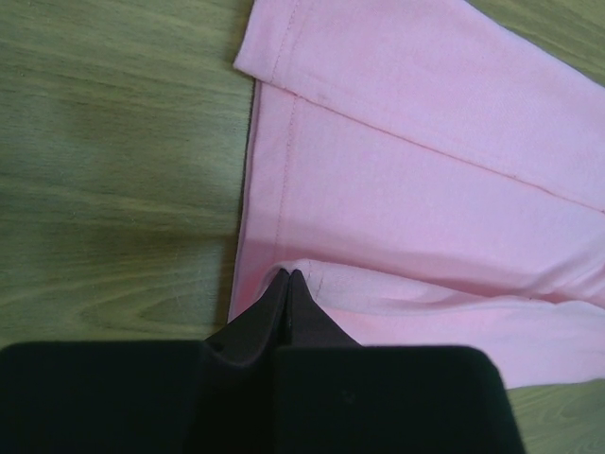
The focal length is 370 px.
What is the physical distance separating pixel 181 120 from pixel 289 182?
0.183 feet

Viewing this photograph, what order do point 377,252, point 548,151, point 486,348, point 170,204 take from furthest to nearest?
point 486,348 > point 548,151 > point 377,252 > point 170,204

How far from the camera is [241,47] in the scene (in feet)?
0.496

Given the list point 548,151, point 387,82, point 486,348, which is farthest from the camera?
point 486,348

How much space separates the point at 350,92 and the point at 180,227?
103 millimetres

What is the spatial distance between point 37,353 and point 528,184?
29.6 cm

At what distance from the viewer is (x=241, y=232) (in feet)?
0.576

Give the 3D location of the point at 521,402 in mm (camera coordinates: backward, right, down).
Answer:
(-348, 205, 162)

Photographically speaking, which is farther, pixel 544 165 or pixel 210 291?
pixel 544 165

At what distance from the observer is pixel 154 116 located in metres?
0.146

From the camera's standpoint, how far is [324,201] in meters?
0.191

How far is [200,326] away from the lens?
0.589ft

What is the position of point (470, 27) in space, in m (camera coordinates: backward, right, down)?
(-0.198, 0.089, -0.111)

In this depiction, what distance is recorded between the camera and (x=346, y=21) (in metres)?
0.168

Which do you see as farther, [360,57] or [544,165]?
[544,165]

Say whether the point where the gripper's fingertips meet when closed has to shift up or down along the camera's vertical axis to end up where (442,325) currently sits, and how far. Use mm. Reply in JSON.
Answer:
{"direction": "down", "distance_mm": 47}

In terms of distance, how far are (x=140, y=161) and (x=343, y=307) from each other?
0.127m

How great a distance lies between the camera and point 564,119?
0.260 m

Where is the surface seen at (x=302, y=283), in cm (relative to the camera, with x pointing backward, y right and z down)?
(-12.5, -0.1, 1.7)

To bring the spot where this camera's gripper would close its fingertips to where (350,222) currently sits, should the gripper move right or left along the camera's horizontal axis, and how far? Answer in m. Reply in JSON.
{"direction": "right", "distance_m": 0.030}

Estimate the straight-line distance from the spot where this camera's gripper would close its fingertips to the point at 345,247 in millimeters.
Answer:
62

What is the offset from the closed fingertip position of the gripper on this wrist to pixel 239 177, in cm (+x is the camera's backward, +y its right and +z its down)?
(-1.9, -2.4, -4.1)

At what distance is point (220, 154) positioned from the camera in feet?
0.531

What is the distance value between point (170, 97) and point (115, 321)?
0.098 metres

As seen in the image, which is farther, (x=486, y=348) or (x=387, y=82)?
(x=486, y=348)

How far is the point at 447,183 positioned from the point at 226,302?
148mm

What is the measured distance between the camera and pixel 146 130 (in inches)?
5.75
